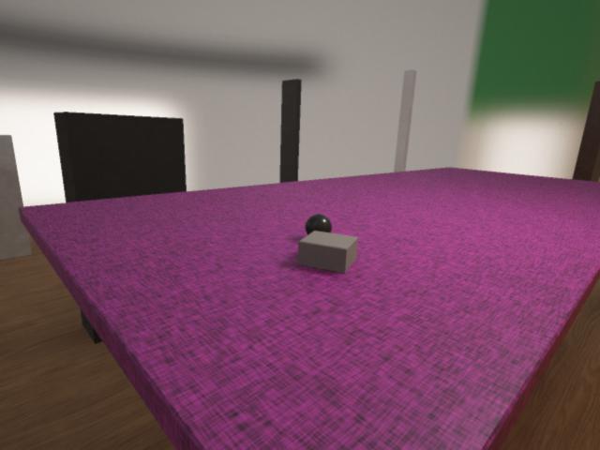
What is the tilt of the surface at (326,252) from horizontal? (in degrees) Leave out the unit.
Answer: 90
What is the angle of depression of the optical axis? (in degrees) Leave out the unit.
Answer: 15
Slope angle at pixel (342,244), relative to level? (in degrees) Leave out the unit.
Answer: 2
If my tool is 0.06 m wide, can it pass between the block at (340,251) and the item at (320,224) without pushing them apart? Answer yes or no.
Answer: No
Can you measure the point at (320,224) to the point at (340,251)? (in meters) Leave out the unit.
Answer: 0.12
